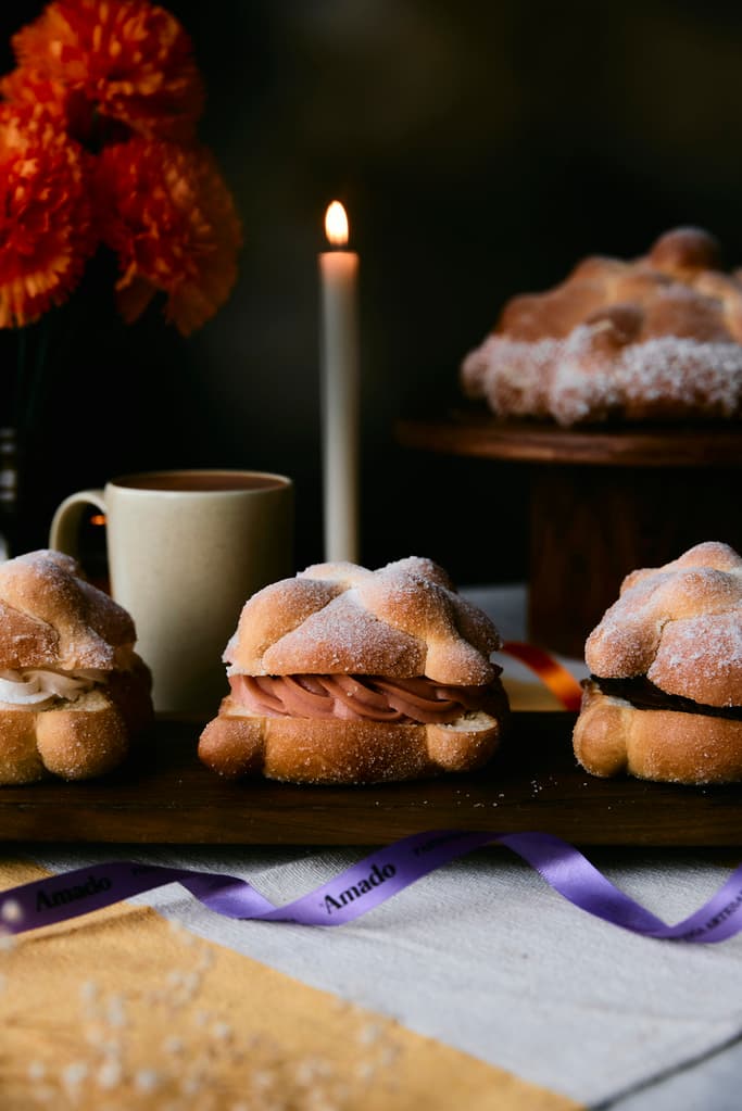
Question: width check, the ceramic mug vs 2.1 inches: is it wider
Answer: yes

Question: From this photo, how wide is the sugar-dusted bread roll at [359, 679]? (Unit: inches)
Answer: 4.0

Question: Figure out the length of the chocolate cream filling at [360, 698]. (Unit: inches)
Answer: 3.7

